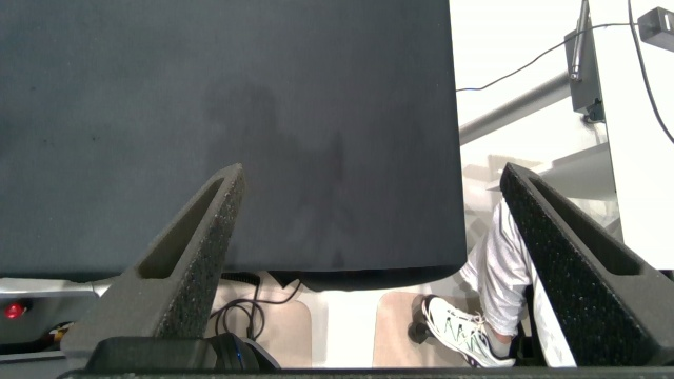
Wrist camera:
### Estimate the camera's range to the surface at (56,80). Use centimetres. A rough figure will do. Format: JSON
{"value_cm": 28}

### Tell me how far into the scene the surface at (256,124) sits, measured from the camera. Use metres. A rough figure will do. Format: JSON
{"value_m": 0.32}

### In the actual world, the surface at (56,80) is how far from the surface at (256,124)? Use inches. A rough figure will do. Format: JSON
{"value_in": 6}

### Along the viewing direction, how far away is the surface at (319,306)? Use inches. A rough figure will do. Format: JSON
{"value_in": 38}

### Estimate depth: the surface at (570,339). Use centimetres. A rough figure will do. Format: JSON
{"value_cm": 9}

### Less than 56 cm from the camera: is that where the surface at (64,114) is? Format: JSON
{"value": true}

